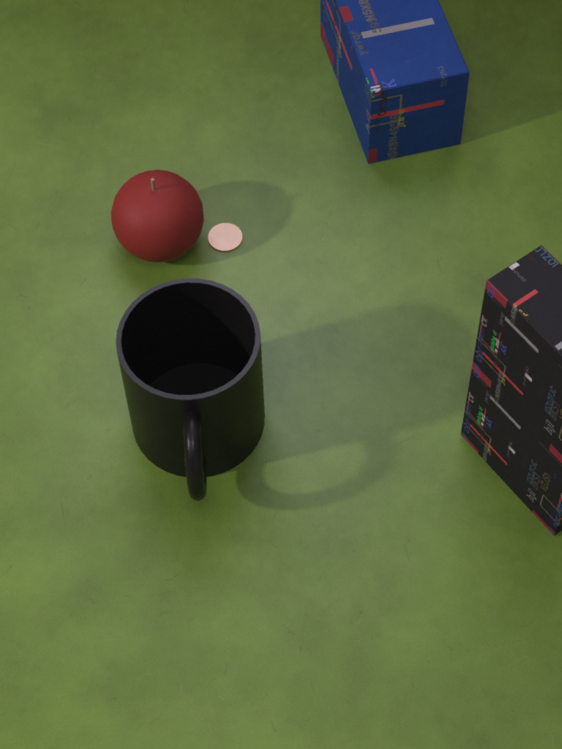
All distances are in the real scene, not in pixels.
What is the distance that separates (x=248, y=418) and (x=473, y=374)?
134 millimetres

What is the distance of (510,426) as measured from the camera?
885 millimetres

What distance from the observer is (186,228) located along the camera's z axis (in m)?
0.991

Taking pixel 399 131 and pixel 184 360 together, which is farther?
pixel 399 131

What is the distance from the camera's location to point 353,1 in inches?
41.18

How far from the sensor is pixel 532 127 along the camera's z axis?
1081 millimetres

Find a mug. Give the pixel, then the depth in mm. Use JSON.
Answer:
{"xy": [192, 359], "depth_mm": 975}

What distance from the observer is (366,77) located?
101.0 cm

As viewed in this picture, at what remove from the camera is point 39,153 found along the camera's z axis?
107.7 cm

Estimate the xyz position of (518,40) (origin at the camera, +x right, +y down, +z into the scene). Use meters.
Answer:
(0.173, -0.243, 1.125)

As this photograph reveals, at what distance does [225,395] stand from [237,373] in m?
0.105

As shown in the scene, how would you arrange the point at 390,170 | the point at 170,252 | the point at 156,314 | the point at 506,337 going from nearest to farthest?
the point at 506,337, the point at 156,314, the point at 170,252, the point at 390,170

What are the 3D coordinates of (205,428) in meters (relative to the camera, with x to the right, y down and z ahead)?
(-0.044, 0.031, 0.891)

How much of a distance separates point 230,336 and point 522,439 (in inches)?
7.41

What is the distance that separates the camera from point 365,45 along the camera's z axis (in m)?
1.025

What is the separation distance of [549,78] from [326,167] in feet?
0.588

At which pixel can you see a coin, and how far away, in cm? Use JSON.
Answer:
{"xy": [225, 237], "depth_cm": 103.4}

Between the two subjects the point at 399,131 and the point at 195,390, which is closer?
the point at 195,390

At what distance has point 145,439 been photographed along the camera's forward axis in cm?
92.4
